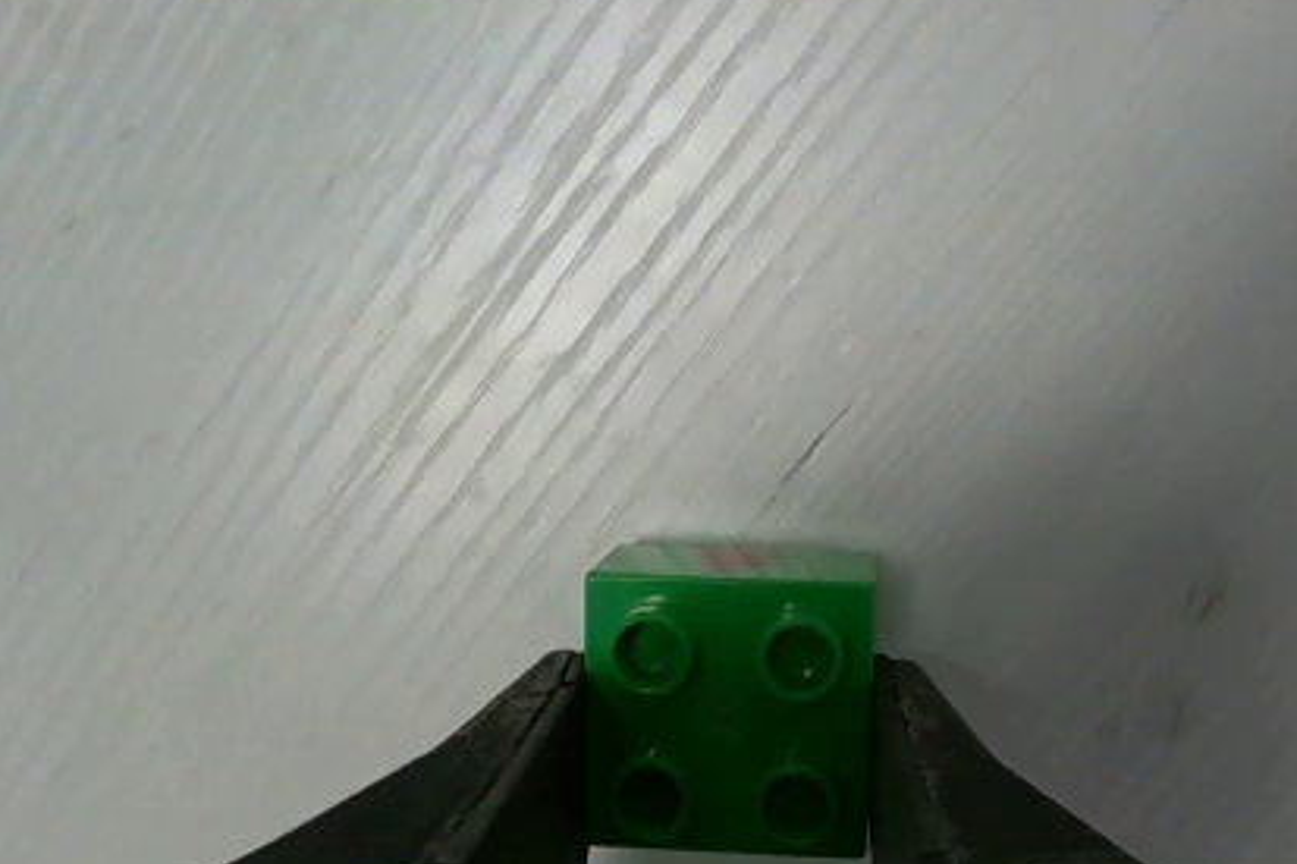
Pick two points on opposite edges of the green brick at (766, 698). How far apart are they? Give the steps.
Real size ≈ 3.0 cm
Edge pixels: (590, 691), (869, 703)
Apparent size = √((869 - 590)² + (703 - 691)²) = 279 px
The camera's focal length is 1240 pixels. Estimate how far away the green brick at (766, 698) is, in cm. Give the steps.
Depth = focal length × real size / apparent size = 1240 × 3.0 / 279 = 13.3 cm
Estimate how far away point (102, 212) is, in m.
0.154
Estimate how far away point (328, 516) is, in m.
0.158
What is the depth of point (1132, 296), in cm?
14.7
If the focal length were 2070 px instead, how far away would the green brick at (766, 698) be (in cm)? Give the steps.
Depth = focal length × real size / apparent size = 2070 × 3.0 / 279 = 22.3 cm
